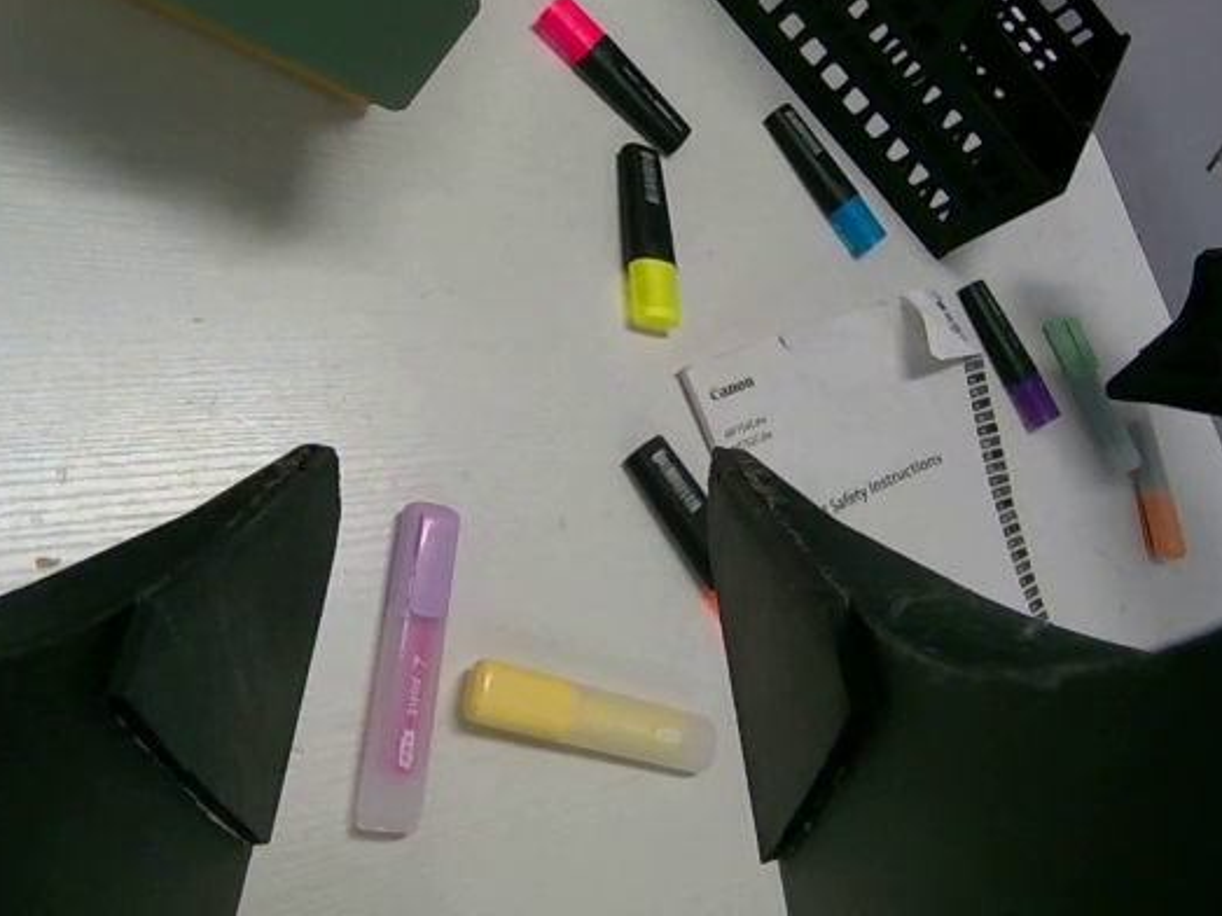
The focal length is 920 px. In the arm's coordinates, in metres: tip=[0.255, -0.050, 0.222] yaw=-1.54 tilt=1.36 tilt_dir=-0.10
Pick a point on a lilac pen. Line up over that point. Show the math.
Lilac pen: pixel (400, 718)
Spot straight below the gripper: (219, 637)
Error right in the picture ≈ 0.064 m
Error up in the picture ≈ -0.025 m
Picture right, in the arm's axes = (cos(yaw), sin(yaw)) = (cos(-1.54), sin(-1.54)) = (0.031, -1.000)
Picture up, in the arm's axes = (-sin(yaw), cos(yaw)) = (1.000, 0.031)
Move = error right * picture right + error up * picture up = 0.064 * (0.031, -1.000) + (-0.025) * (1.000, 0.031) = (-0.023, -0.065) m
Target = tip + move = (0.255, -0.050) + (-0.023, -0.065) = (0.232, -0.115) m
Distance to move = sqrt((-0.023)^2 + (-0.065)^2) = 0.069 m
Lined up before moving (within 0.02 m)? 0.069 >= 0.02, so no
